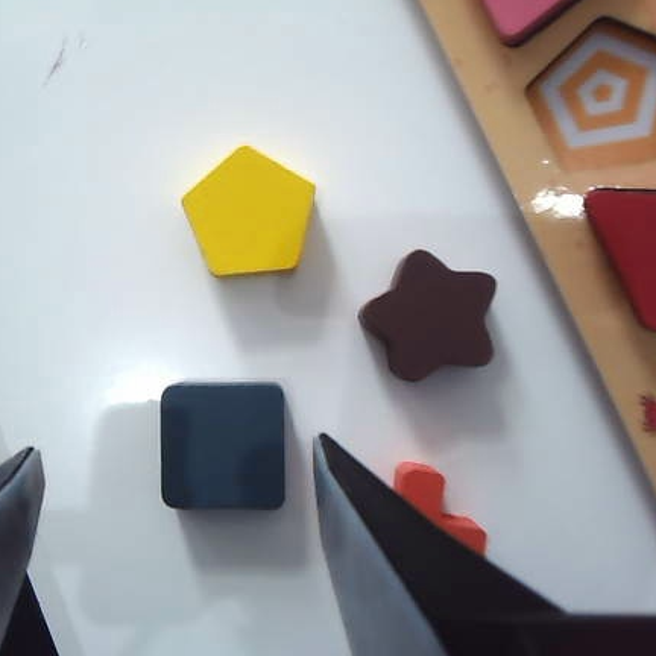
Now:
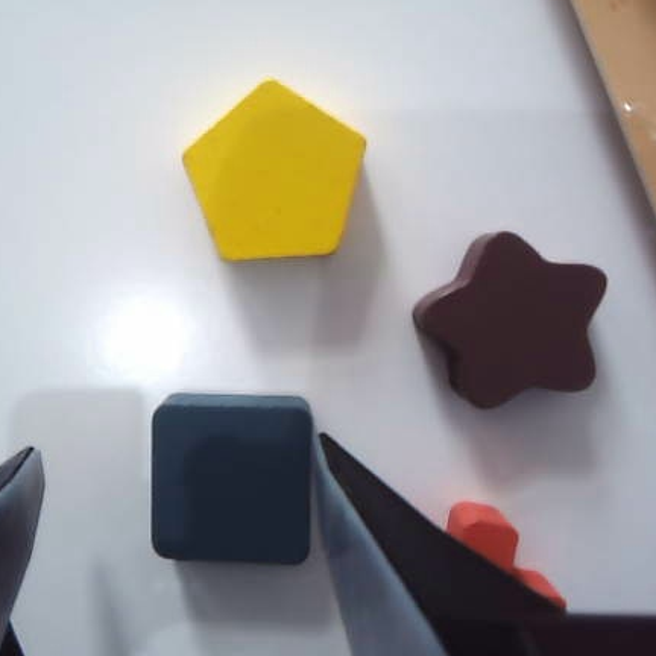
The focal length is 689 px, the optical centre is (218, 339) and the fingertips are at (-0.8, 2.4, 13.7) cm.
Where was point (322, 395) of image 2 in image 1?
[293, 379]
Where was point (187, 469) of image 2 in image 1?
[189, 438]
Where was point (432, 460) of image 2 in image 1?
[378, 428]
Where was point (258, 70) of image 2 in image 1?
[237, 139]
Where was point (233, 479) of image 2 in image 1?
[225, 442]
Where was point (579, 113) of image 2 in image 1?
[470, 161]
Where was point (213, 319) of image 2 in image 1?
[205, 321]
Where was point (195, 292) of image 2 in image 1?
[191, 302]
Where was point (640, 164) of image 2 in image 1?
[517, 199]
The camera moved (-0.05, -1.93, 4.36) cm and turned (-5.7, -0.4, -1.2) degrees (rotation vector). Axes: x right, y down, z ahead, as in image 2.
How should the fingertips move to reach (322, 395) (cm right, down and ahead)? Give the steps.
In image 1: (293, 379)
Lens distortion: small
Corrected for the turn = (293, 379) rotated by (5.7, 0.4, 1.2) degrees = (298, 312)
Disparity in y = 312 - 395 = -83 px
Pixels from centre = 312 - 339 = -27 px
Depth = (focal length * move down - pixels from centre * move ahead) / disparity = (689 * (-1.93) - (-27) * 4.36) / (-83) = (-1329.77 - (-117.72)) / (-83) = -1212.05 / (-83) = 14.6 cm
Right of the camera = (x - centre x) * depth / focal length = (322 - 218) * 14.6 / 689 = 2.2 cm
Down from the camera = (y - centre y) * depth / focal length = (395 - 339) * 14.6 / 689 = 1.2 cm
Offset = (right, down, depth) - fingertips = (2.2, 1.2, 14.6) - (-0.8, 2.4, 13.7) = (3.0, -1.2, 0.9) cm
Would the fingertips close on that exact spot? maybe
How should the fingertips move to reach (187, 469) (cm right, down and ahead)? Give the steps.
In image 1: (189, 438)
Lens distortion: small
Corrected for the turn = (189, 438) rotated by (5.7, 0.4, 1.2) degrees = (193, 368)
Disparity in y = 368 - 469 = -101 px
Pixels from centre = 368 - 339 = 29 px
Depth = (focal length * move down - pixels from centre * move ahead) / disparity = (689 * (-1.93) - 29 * 4.36) / (-101) = (-1329.77 - 126.44) / (-101) = -1456.21 / (-101) = 14.4 cm
Right of the camera = (x - centre x) * depth / focal length = (187 - 218) * 14.4 / 689 = -0.6 cm
Down from the camera = (y - centre y) * depth / focal length = (469 - 339) * 14.4 / 689 = 2.7 cm
Offset = (right, down, depth) - fingertips = (-0.6, 2.7, 14.4) - (-0.8, 2.4, 13.7) = (0.2, 0.3, 0.7) cm
Would the fingertips close on that exact spot? maybe
